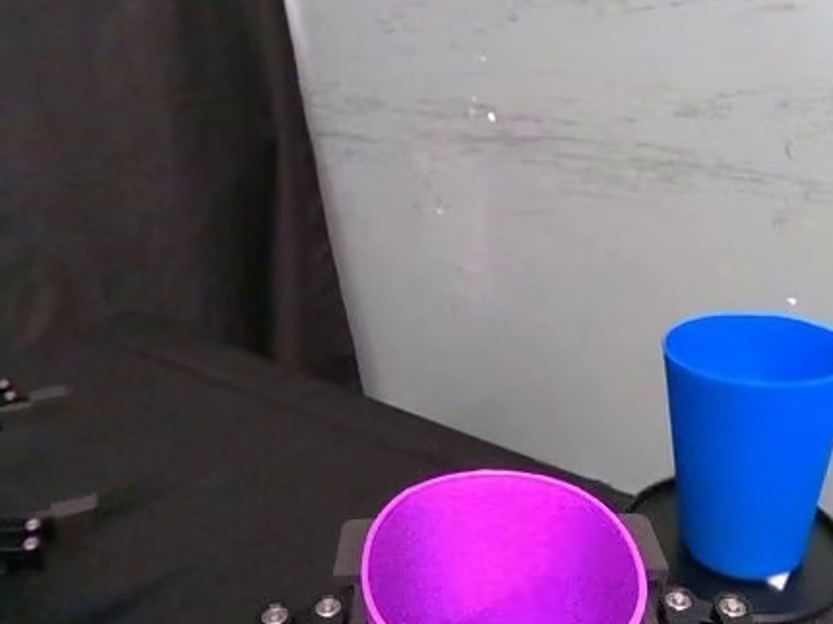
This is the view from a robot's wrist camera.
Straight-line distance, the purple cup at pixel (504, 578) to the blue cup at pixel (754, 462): 119mm.
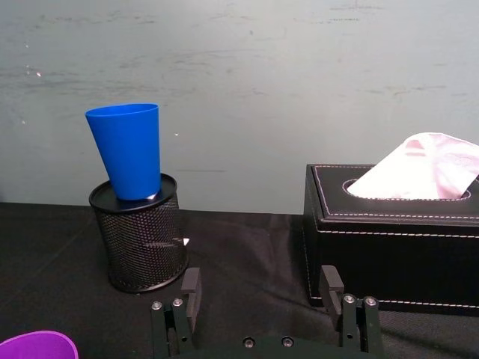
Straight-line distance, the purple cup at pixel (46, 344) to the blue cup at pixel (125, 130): 156mm.
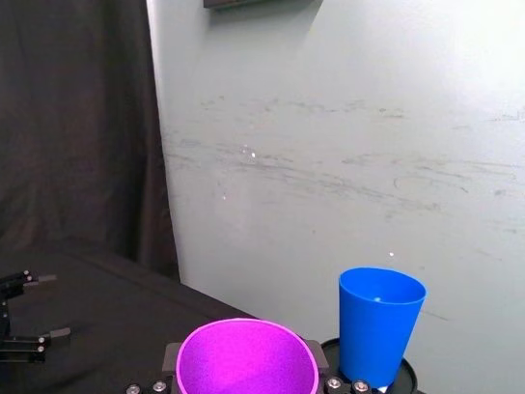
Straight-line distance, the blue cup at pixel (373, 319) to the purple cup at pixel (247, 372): 145mm.
